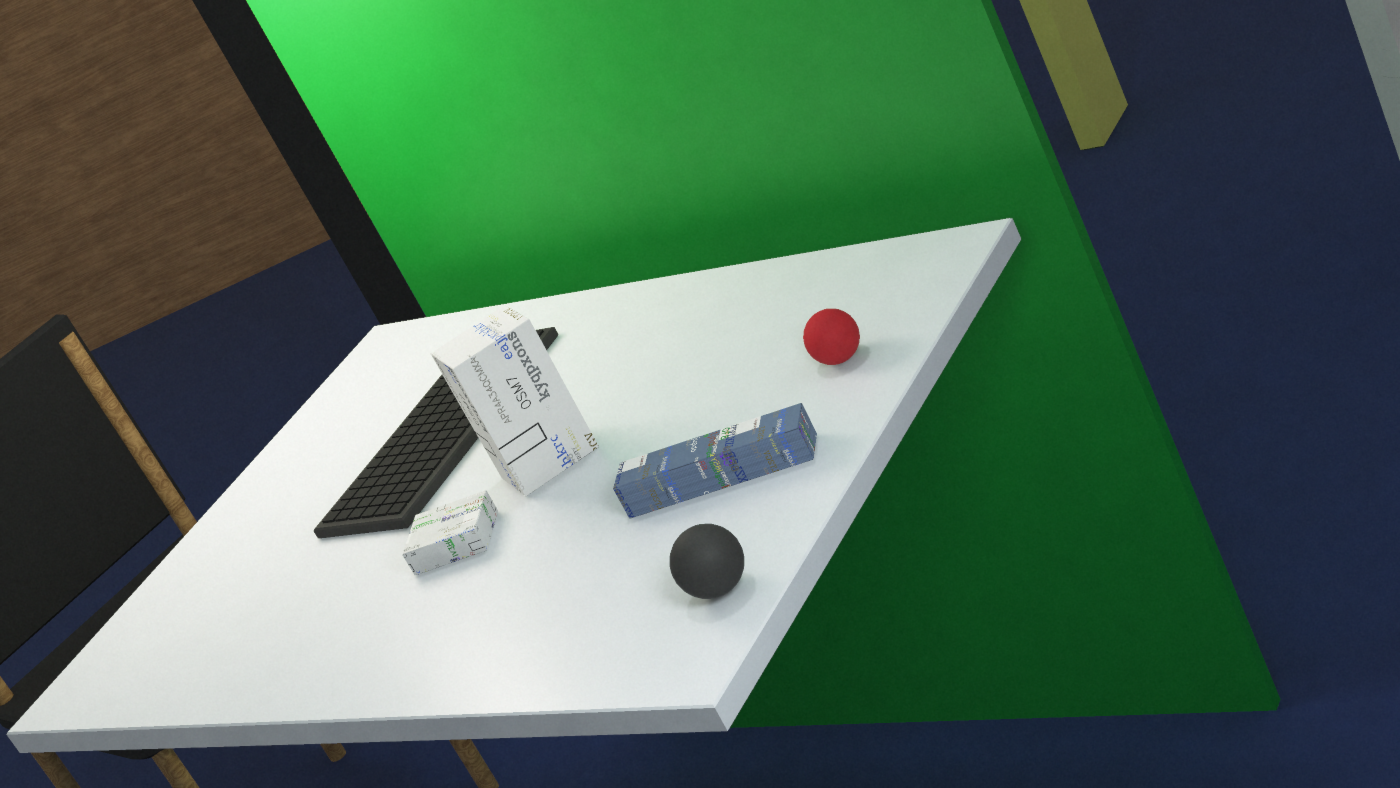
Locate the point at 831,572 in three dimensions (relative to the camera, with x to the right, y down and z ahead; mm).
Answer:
(171, 232, 3078)

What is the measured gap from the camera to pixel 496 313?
243.1 centimetres

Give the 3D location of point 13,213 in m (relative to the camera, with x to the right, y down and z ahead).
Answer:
(-1.680, -0.442, 5.792)

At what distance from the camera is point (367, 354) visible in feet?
9.663

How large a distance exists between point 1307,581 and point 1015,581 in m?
0.416

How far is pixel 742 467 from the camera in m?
2.249

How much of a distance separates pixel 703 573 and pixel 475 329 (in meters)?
0.480

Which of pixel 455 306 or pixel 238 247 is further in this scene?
pixel 238 247

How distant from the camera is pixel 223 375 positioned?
5416 millimetres

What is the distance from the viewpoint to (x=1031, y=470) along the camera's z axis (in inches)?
111.16

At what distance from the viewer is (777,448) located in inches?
87.92

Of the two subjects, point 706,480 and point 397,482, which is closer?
point 706,480

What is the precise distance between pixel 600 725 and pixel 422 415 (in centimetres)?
72.0

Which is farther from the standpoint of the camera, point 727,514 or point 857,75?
point 857,75

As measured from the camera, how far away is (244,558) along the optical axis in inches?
102.37

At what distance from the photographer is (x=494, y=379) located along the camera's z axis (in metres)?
2.382

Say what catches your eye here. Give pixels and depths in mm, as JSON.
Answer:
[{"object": "ball", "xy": [831, 336], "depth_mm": 2341}]

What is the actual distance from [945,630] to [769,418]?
87.9 cm
